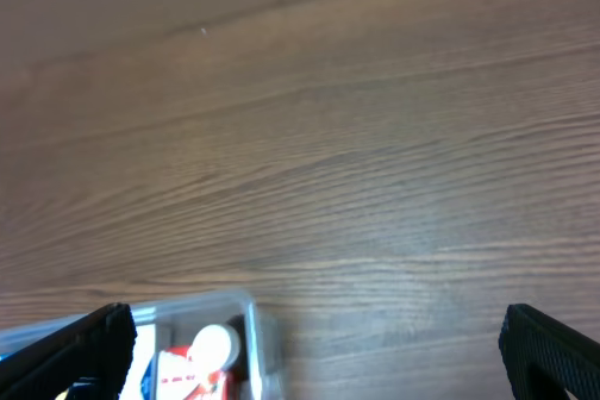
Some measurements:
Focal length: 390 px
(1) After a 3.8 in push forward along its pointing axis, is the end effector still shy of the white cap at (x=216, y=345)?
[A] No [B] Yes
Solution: B
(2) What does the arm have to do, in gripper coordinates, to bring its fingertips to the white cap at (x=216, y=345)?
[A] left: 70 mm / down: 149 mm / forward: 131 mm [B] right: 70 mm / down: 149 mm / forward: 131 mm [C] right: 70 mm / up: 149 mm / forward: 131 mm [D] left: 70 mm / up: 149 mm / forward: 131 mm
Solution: A
